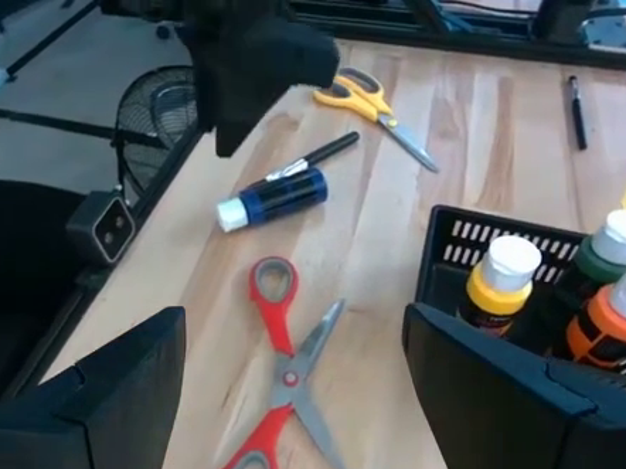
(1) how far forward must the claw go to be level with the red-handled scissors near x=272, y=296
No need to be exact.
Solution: Something like 234 millimetres.
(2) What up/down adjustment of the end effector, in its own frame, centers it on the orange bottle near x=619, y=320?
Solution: For the arm to point straight at the orange bottle near x=619, y=320, its up/down shift in the end effector's frame is 68 millimetres down.
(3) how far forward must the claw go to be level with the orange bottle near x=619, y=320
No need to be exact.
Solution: Something like 129 millimetres.
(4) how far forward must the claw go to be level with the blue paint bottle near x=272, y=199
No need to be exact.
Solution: Something like 292 millimetres.
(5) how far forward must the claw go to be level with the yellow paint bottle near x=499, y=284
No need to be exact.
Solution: Something like 142 millimetres.
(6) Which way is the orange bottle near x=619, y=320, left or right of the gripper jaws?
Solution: Right for the orange bottle near x=619, y=320.
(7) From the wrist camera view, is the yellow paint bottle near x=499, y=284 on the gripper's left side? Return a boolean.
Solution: False
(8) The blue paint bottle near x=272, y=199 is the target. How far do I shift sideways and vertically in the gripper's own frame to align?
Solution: The sideways and vertical offset from the gripper's axis to the blue paint bottle near x=272, y=199 is 2 millimetres left and 40 millimetres down.
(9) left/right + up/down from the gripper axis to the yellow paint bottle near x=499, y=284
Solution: The sideways and vertical offset from the gripper's axis to the yellow paint bottle near x=499, y=284 is 124 millimetres right and 52 millimetres down.
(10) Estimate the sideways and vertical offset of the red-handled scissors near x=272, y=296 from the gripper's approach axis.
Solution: Move the gripper 2 millimetres left and 105 millimetres down.
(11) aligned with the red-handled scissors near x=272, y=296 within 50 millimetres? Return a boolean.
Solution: False
